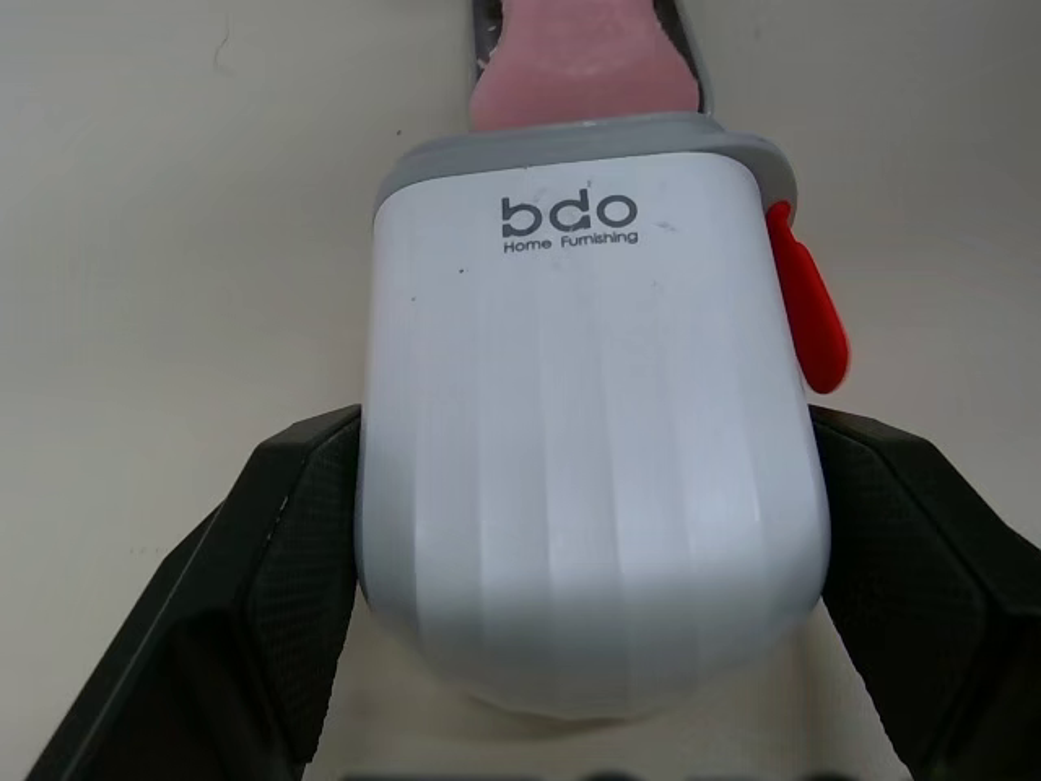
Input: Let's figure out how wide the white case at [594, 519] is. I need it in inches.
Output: About 2.2in across.
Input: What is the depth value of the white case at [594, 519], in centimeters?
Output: The depth is 7.1cm.
